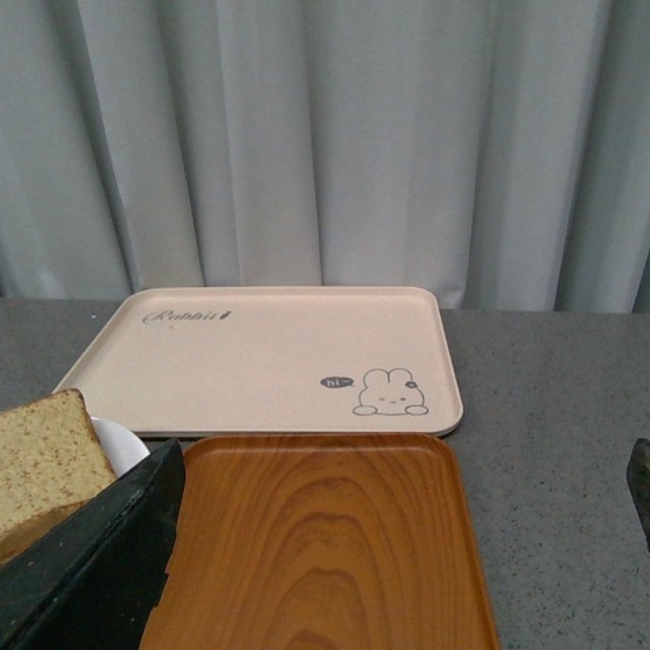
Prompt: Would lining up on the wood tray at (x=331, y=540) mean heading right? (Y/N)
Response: N.

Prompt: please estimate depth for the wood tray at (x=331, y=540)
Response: 37 cm.

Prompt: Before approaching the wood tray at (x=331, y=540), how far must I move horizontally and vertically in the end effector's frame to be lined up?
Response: Left by 2 cm; down by 24 cm.

